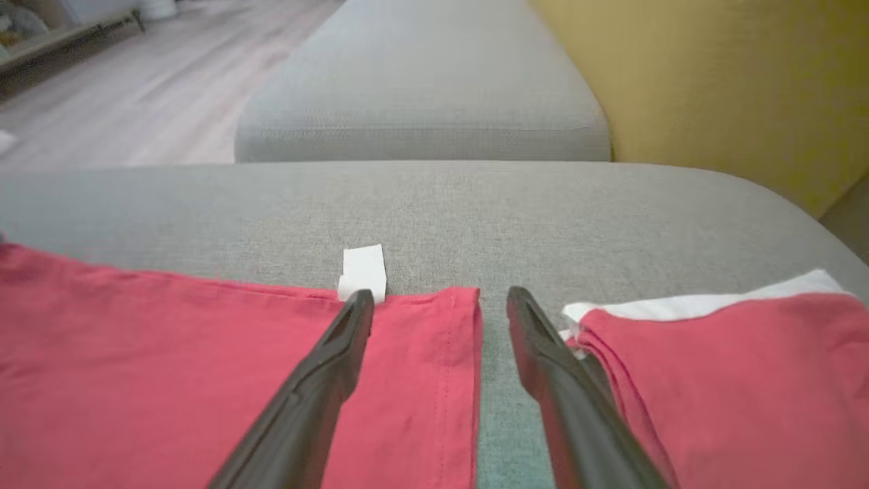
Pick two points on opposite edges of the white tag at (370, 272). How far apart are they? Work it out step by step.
Actual size ≈ 2.7 cm
Opposite edges: (342, 271), (386, 274)
Apparent size = √((386 - 342)² + (274 - 271)²) = 44 px
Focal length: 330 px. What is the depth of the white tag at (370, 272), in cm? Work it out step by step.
Distance = focal length · actual size / apparent size = 330 · 2.7 / 44 = 20.3 cm
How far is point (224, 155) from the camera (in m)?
1.03
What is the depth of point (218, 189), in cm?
28.4
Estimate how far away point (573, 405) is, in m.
0.07
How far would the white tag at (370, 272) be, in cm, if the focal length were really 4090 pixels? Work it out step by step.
Distance = focal length · actual size / apparent size = 4090 · 2.7 / 44 = 251.0 cm
